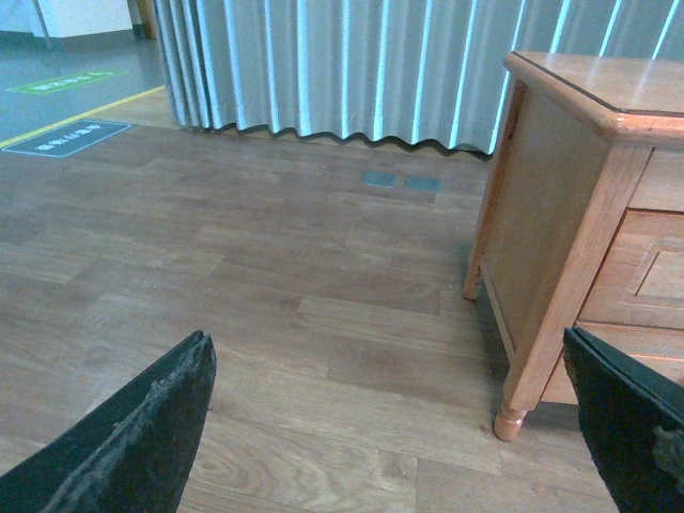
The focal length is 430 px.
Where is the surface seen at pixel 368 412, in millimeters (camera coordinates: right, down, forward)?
(45, 255, 728)

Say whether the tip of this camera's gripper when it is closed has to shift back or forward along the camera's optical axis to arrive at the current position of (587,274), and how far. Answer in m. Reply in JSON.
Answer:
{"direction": "forward", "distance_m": 0.380}

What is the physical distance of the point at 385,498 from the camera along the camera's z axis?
23.73 inches

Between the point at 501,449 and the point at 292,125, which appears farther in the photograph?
the point at 292,125

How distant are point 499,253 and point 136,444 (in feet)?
2.606

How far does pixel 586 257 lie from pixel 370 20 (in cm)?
154.7

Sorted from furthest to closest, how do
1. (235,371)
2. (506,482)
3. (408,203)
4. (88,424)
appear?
(408,203), (235,371), (506,482), (88,424)

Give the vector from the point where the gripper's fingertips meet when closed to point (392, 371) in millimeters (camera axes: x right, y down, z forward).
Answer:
(86, 187, 707)

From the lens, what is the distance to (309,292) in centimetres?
101.4

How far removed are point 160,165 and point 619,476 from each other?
1825 millimetres

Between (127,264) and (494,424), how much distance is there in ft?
3.033

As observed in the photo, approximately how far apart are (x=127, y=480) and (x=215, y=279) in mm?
1016

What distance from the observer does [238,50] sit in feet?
5.974

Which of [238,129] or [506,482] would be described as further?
[238,129]

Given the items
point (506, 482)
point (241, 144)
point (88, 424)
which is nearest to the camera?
point (88, 424)

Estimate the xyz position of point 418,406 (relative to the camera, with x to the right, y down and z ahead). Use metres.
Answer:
(0.133, 0.251, 0.742)

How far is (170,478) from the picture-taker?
0.079 meters

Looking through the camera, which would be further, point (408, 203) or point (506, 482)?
point (408, 203)

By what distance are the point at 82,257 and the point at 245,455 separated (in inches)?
30.05

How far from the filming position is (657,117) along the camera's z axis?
379 mm

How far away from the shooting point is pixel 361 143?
1.957m

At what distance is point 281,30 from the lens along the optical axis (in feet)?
5.720

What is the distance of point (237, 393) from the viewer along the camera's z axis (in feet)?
2.474

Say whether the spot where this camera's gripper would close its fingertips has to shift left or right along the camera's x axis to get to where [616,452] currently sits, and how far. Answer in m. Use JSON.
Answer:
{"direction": "right", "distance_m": 0.043}

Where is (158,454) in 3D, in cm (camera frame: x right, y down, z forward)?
(-3.2, 3.4, 7.5)

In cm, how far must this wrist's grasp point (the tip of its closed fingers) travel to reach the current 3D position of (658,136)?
41.3

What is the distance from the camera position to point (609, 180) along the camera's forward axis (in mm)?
417
